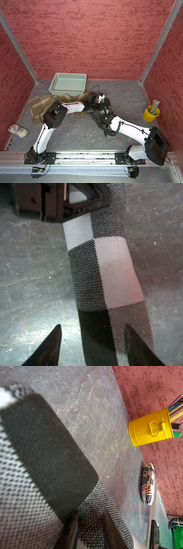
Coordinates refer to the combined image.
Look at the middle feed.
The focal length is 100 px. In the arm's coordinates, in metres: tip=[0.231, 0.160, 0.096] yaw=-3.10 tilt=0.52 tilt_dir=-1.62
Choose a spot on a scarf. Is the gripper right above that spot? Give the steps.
Scarf: at (105, 271)
Going straight down, the gripper lands at: (91, 321)
Error right in the picture ≈ 0.016 m
Error up in the picture ≈ 0.053 m
Picture right, in the arm's axes = (cos(yaw), sin(yaw)) = (cos(-3.10), sin(-3.10)) = (-0.999, -0.042)
Picture up, in the arm's axes = (-sin(yaw), cos(yaw)) = (0.042, -0.999)
Move = error right * picture right + error up * picture up = 0.016 * (-0.999, -0.042) + 0.053 * (0.042, -0.999) = (-0.014, -0.054) m
New position = tip + move = (0.231, 0.160) + (-0.014, -0.054) = (0.217, 0.106) m
Distance to move = sqrt((-0.014)^2 + (-0.054)^2) = 0.056 m
Lined up (within 0.02 m)? 0.056 >= 0.02, so no
